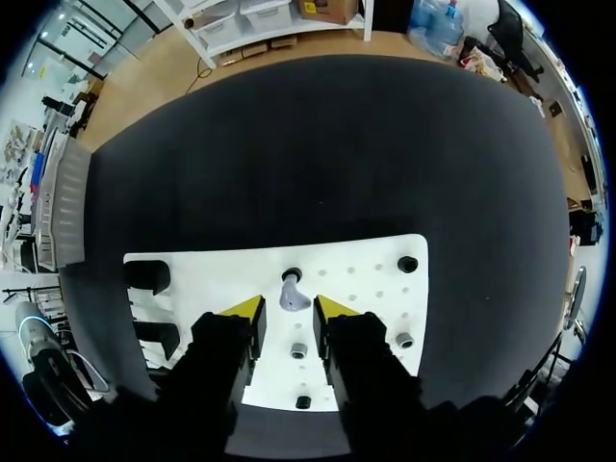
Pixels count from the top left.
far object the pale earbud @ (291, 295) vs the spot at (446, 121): spot at (446, 121)
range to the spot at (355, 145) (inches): 5.6
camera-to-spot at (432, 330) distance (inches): 4.8
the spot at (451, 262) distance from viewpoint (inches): 4.8
